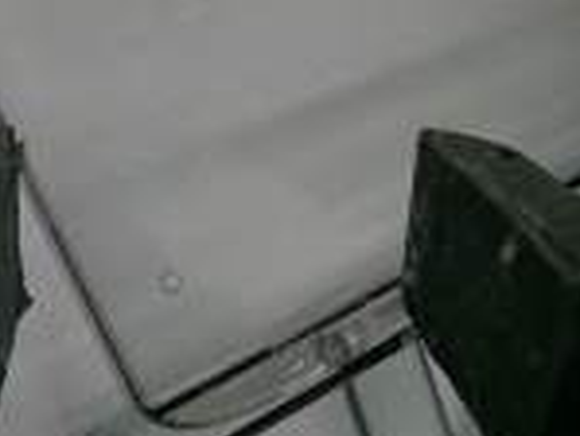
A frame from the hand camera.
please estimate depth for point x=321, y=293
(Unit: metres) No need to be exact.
0.18 metres.

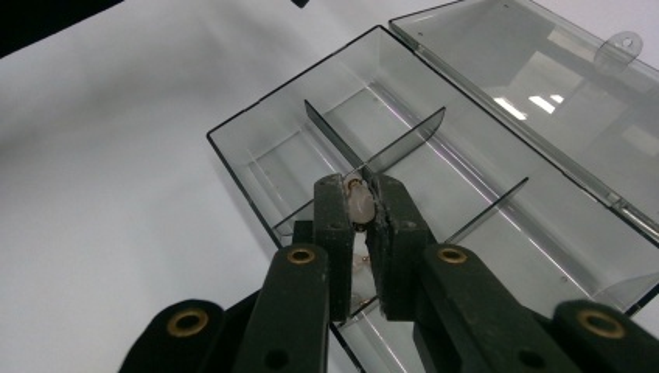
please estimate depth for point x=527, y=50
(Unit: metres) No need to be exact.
0.23 metres.

